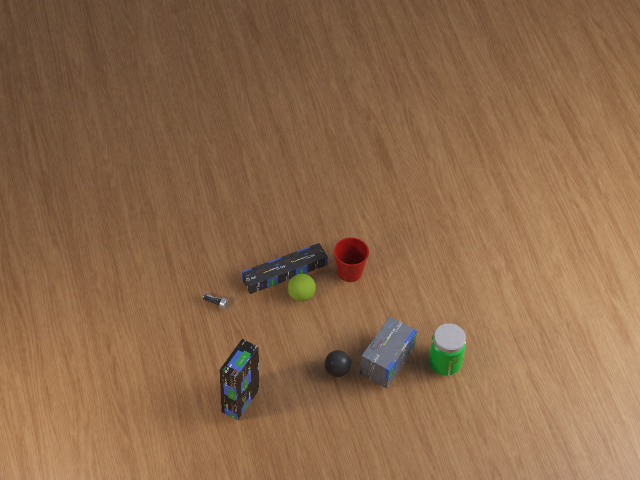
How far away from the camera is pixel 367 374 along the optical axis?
320.1cm

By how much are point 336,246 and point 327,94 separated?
1.715ft

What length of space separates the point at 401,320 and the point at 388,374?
18.6cm

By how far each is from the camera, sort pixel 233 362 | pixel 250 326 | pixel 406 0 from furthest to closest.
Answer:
pixel 406 0, pixel 250 326, pixel 233 362

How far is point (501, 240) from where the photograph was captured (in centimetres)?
344.2

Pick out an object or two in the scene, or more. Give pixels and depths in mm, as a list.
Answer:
- ball (337, 363): 3172 mm
- cup (351, 258): 3378 mm

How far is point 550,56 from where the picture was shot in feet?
12.429

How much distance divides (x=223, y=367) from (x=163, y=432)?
21.7cm

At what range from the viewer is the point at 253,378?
3.116 metres

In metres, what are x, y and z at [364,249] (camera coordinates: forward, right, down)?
(3.334, 0.098, 0.021)

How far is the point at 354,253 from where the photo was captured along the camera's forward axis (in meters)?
3.366

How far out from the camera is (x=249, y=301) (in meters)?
3.323

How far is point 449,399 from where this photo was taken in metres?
3.188

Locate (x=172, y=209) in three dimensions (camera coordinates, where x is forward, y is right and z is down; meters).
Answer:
(3.469, -0.336, -0.070)

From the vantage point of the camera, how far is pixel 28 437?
10.195 feet

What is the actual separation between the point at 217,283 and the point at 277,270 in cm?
13.7

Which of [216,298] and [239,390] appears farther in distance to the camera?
[216,298]

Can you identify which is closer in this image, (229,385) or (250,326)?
(229,385)
